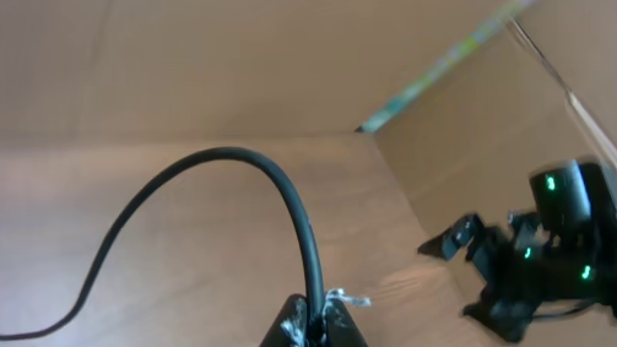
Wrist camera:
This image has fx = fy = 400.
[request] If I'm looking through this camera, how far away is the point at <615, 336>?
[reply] The point at <615, 336> lies at roughly 0.756 metres from the camera.
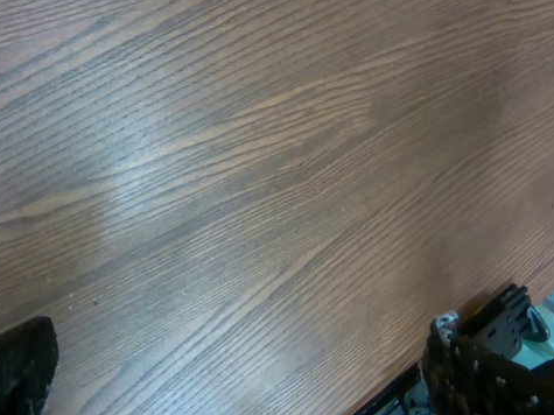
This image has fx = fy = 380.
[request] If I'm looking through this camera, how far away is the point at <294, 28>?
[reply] The point at <294, 28> lies at roughly 0.392 metres from the camera.
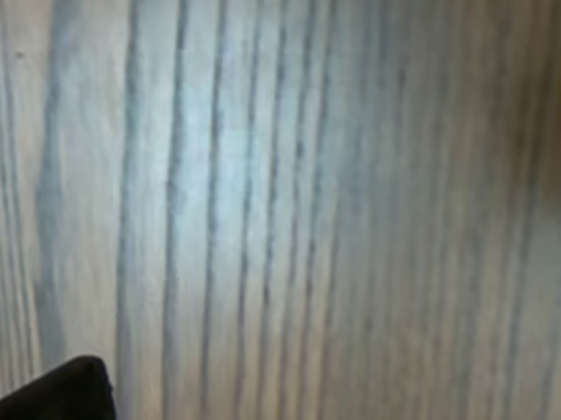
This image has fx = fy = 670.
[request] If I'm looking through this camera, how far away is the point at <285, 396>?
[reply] The point at <285, 396> lies at roughly 0.186 metres from the camera.
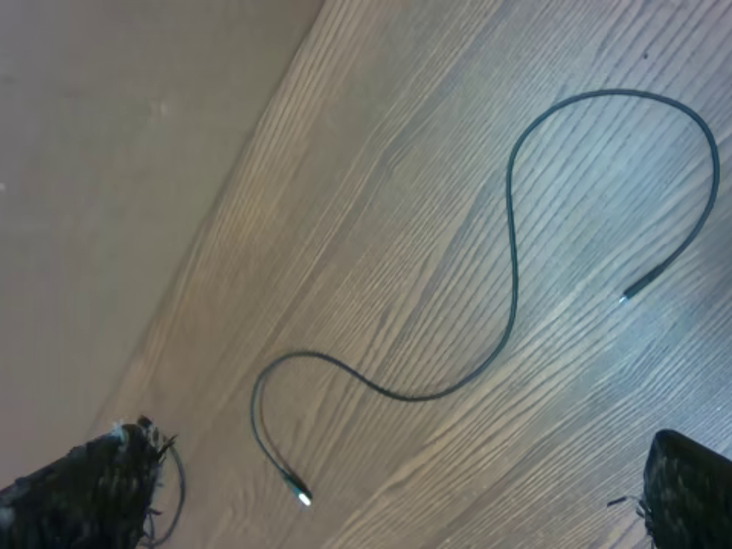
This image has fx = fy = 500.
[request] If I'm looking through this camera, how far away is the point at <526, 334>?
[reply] The point at <526, 334> lies at roughly 0.433 metres from the camera.
